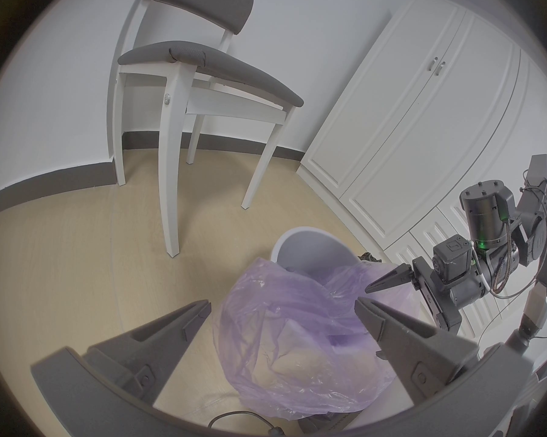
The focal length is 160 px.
What depth would a depth sensor at the camera report for the surface at x=395, y=196?
66.6 cm from the camera.
What depth would a depth sensor at the camera report for the surface at x=168, y=210?
27.1 cm from the camera.
What depth would a depth sensor at the camera report for the surface at x=305, y=248?
33.7 cm from the camera.
What depth would a depth sensor at the camera report for the surface at x=390, y=227?
70.5 cm from the camera.
What depth would a depth sensor at the camera report for the surface at x=378, y=177?
71.8 cm from the camera.
What depth would a depth sensor at the camera report for the surface at x=191, y=111?
18.3 cm from the camera.
Guess how far the surface at x=388, y=171 is from the lens.
Its depth is about 67.2 cm.
